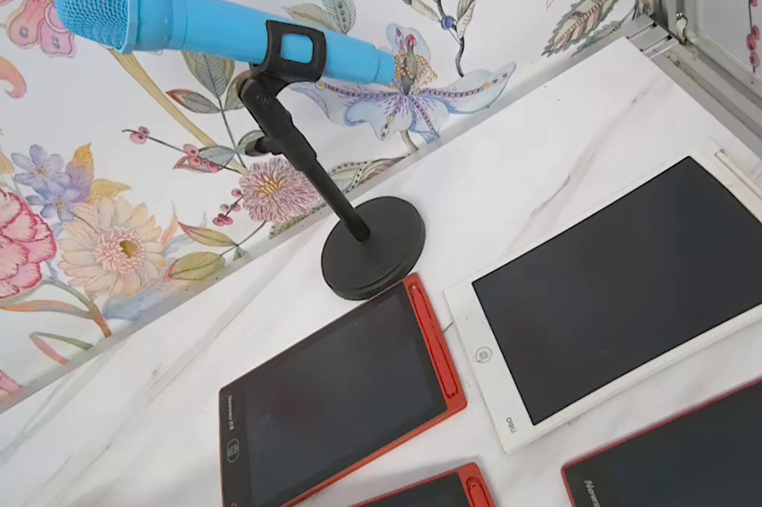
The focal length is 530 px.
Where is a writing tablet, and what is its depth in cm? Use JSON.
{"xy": [323, 408], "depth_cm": 45.8}
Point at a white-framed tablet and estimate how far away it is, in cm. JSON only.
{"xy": [687, 257], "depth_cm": 39.8}
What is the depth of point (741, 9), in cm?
49.9
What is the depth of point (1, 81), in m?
0.459
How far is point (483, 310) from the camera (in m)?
0.447
